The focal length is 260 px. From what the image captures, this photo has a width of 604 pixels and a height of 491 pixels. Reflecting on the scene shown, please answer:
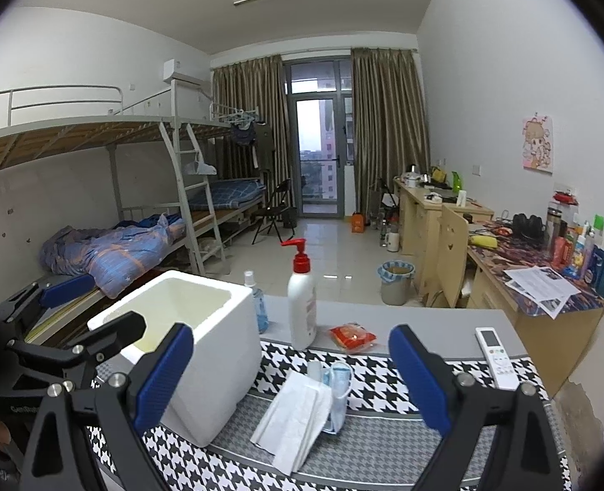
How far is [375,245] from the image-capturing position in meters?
2.981

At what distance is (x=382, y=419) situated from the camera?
28.3 cm

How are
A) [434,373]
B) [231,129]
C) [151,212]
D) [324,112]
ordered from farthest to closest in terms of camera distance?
[324,112] → [231,129] → [151,212] → [434,373]

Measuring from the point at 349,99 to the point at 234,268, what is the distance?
9.968 feet

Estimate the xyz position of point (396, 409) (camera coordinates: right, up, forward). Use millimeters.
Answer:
(140, -236, 297)

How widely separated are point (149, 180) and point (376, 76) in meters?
3.427

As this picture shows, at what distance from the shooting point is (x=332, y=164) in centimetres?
389.5

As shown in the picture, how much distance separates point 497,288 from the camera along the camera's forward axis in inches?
24.26

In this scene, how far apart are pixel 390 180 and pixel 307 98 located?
1834 mm

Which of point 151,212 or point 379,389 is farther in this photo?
point 151,212

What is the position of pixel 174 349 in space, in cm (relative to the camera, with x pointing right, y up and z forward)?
(-5.1, -4.2, 8.8)

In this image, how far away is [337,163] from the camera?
12.669 feet

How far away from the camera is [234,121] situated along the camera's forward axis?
9.087 ft

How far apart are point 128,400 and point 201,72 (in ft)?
15.344

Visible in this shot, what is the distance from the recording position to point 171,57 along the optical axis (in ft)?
8.497

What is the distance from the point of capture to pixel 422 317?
49.8cm

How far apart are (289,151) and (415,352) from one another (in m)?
4.026

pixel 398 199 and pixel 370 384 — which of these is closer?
pixel 370 384

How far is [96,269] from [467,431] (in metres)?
1.705

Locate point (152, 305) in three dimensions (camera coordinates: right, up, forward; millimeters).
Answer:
(-232, -92, 341)

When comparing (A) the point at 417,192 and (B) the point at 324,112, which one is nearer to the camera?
(A) the point at 417,192

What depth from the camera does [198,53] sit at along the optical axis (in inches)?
122.45

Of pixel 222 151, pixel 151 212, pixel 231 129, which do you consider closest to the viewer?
pixel 151 212
